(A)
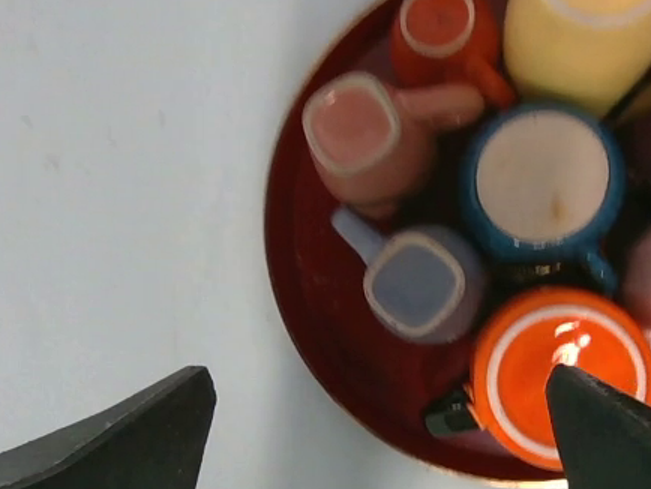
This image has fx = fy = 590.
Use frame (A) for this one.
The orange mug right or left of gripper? right
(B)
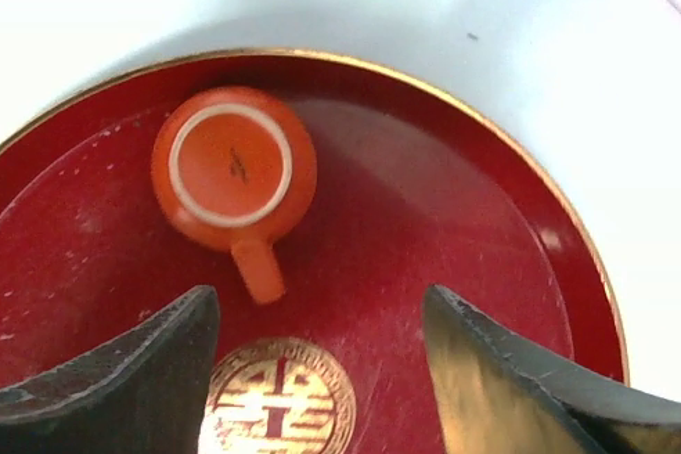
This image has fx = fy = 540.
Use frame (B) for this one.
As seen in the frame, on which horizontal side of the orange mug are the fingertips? right
